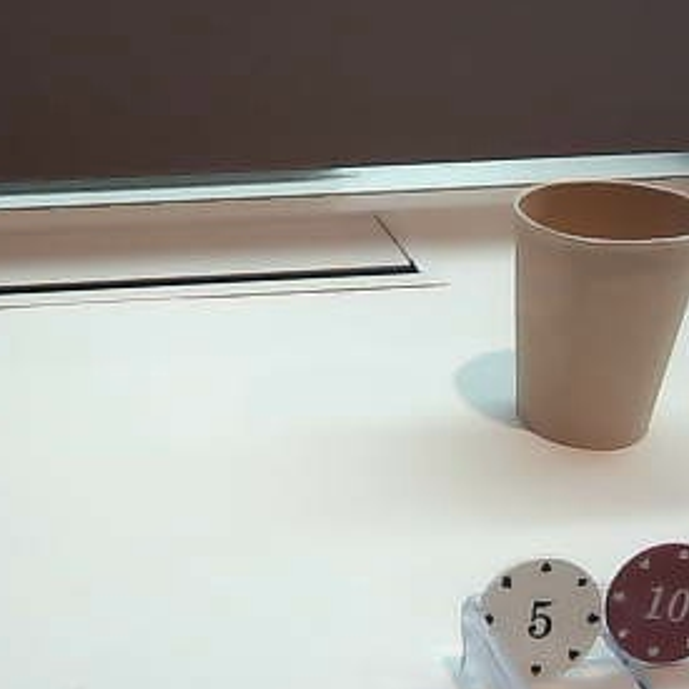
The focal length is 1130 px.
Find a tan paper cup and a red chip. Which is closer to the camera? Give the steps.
Tan paper cup: at (607, 251), depth ≈ 41.4 cm
Red chip: at (667, 597), depth ≈ 33.8 cm
Comparison: 33.8 < 41.4
Closer to the camera: red chip
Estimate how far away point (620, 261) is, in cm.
41.4
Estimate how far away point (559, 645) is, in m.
0.337
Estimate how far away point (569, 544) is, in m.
0.401
